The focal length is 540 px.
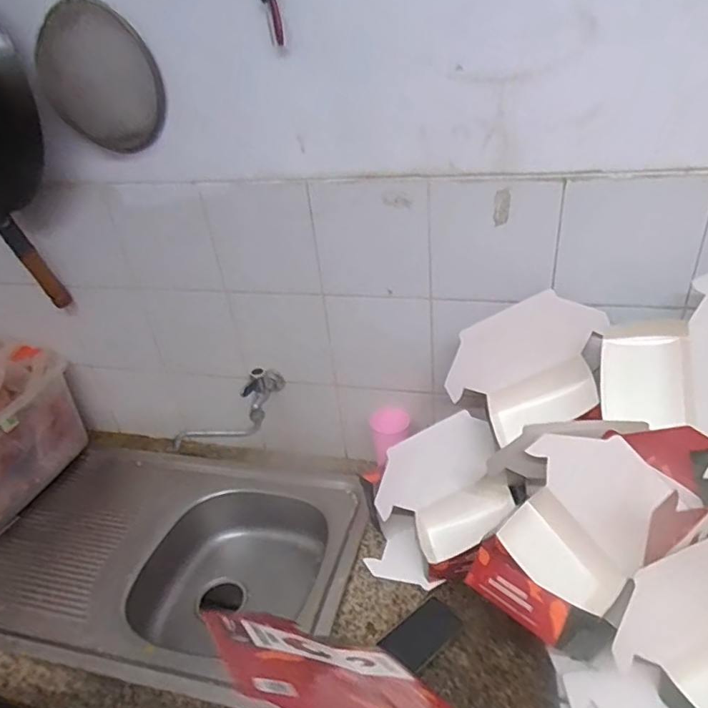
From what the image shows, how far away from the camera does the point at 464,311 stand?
0.953 metres

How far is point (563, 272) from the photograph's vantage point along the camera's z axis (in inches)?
33.96

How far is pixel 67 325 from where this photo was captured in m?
1.286

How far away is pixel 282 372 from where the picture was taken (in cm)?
116.9

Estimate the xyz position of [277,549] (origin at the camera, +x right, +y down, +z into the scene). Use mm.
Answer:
(-174, 456, 1223)

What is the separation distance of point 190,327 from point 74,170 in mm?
371

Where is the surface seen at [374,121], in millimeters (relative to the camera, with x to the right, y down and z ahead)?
(33, -344, 839)

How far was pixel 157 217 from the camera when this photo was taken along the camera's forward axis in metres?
1.057

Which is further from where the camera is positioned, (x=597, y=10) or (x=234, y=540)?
(x=234, y=540)

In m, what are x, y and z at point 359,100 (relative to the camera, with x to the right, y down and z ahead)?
(0.011, -0.372, 0.834)

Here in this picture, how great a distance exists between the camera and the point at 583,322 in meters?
0.887

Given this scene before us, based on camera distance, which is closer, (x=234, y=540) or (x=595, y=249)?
(x=595, y=249)

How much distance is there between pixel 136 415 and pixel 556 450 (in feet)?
3.437

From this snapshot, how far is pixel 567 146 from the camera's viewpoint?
0.781 metres

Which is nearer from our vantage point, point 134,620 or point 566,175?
point 566,175

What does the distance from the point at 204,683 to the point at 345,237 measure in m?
0.755

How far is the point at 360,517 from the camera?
107.3 cm

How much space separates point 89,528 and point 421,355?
0.831m

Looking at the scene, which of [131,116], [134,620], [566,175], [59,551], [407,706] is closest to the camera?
[407,706]

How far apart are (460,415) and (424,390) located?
0.331 feet

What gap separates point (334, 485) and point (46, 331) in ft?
2.519

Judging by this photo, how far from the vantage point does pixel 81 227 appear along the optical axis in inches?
44.12

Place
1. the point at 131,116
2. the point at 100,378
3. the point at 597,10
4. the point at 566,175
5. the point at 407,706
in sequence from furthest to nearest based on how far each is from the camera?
the point at 100,378, the point at 131,116, the point at 566,175, the point at 597,10, the point at 407,706
